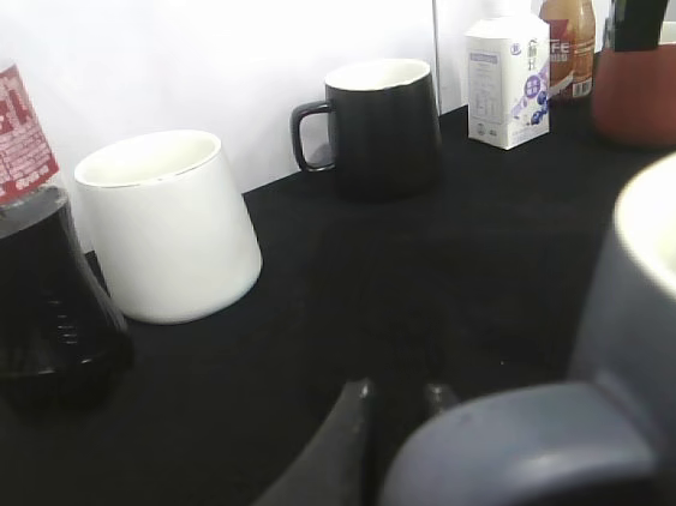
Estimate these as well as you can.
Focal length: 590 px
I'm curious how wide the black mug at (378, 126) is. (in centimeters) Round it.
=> 11 cm
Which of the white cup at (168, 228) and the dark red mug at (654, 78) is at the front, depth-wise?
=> The white cup
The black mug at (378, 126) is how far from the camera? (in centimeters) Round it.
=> 42 cm
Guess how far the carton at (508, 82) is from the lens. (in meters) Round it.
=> 0.48 m
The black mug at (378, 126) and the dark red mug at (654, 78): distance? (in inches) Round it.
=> 8 in
